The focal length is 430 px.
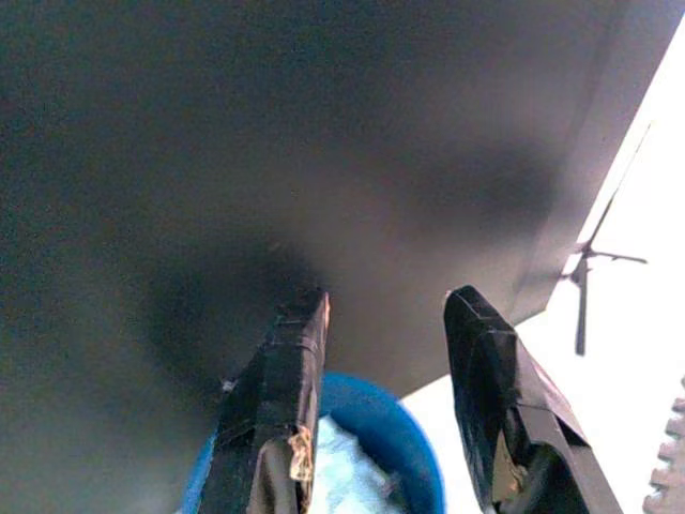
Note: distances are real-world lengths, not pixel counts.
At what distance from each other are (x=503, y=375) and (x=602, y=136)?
0.616m

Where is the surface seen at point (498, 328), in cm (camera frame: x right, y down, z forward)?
(3.0, 1.5, 8.4)

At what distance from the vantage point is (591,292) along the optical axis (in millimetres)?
933

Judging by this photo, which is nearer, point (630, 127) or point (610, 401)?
point (630, 127)

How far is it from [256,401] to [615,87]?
59.8cm

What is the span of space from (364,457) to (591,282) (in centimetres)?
66.3

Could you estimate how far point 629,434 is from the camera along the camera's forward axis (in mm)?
730

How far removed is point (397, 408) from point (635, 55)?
1.610ft

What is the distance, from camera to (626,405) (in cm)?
76.7

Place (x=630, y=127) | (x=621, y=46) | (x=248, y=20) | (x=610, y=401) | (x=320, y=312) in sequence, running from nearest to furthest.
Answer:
(x=320, y=312) < (x=248, y=20) < (x=621, y=46) < (x=630, y=127) < (x=610, y=401)

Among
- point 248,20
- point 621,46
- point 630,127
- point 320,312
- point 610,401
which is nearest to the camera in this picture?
point 320,312

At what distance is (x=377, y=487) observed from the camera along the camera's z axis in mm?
576

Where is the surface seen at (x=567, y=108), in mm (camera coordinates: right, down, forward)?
(255, -162, 491)

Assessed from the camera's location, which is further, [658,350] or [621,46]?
[658,350]

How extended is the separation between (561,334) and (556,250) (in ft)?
0.724

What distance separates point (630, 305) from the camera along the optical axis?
91.3cm

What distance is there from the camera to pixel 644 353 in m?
0.837

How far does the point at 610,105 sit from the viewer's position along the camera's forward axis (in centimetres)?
53.4

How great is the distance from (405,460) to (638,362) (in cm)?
56.2

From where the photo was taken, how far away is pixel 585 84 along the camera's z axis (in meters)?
0.478

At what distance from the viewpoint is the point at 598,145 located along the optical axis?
58.1 centimetres

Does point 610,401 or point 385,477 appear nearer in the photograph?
point 385,477

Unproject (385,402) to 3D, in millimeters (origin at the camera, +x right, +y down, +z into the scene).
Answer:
(52, 185, 532)
